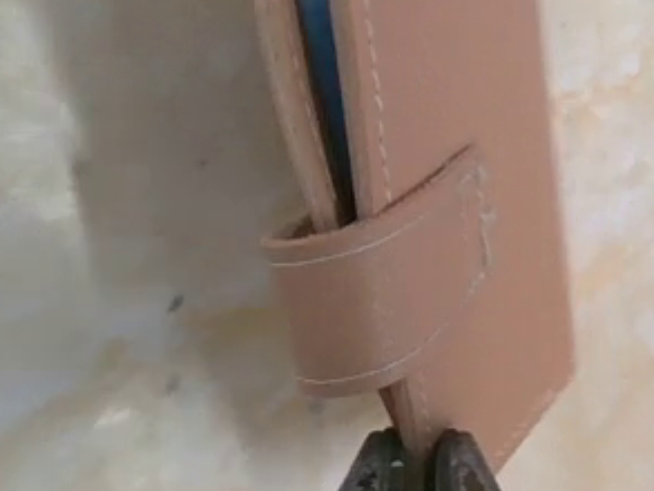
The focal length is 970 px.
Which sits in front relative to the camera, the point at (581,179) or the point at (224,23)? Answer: The point at (224,23).
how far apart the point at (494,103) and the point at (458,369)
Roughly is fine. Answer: Roughly 4 cm.
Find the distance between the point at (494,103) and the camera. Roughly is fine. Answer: Roughly 16 cm.
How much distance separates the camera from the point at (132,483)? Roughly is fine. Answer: Roughly 17 cm.
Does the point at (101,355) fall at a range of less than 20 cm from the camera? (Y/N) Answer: Y.
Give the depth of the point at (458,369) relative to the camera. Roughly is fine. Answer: Roughly 15 cm.
